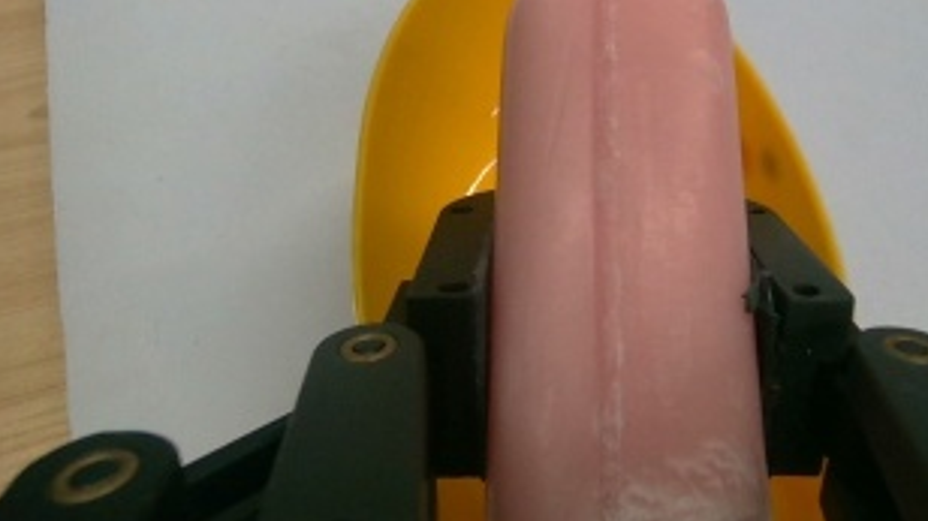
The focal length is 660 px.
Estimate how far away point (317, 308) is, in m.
0.149
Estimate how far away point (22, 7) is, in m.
0.195
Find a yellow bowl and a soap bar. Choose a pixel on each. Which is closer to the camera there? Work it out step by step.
Yellow bowl: pixel (429, 124), depth ≈ 11.8 cm
Soap bar: pixel (625, 474), depth ≈ 5.9 cm
Compare the depths: 5.9 < 11.8
Answer: soap bar
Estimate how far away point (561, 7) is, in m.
0.073
